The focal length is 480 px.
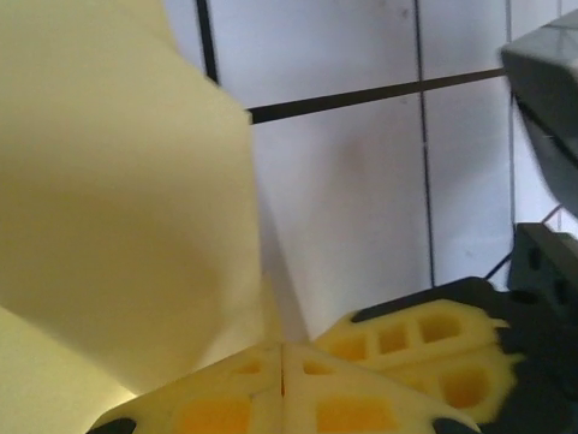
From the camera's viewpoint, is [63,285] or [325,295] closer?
[63,285]

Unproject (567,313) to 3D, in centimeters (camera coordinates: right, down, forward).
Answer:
(6.7, 2.3, 11.7)

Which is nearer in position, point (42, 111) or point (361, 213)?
point (42, 111)

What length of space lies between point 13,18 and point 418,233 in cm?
15.2

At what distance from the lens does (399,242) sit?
175mm

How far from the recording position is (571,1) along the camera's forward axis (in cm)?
32.8

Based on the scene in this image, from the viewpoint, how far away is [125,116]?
0.086 meters

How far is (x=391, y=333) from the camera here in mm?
126

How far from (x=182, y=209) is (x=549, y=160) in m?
0.085

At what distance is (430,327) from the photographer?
0.406ft

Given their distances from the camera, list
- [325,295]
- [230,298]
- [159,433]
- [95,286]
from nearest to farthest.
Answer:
[159,433] → [95,286] → [230,298] → [325,295]

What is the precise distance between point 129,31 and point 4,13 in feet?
0.072

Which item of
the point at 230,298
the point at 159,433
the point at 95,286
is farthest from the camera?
the point at 230,298

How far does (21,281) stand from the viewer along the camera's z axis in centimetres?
7.5

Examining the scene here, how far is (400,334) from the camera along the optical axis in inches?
4.91

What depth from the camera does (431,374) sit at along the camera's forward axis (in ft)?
0.345

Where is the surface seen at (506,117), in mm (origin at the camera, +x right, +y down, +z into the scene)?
(114, -52, 250)

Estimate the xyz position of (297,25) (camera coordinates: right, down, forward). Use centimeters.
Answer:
(0.2, -5.1, 12.4)

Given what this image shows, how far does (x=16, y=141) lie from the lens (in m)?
0.073

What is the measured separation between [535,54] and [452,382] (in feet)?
0.224

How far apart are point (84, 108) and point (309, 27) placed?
0.070m
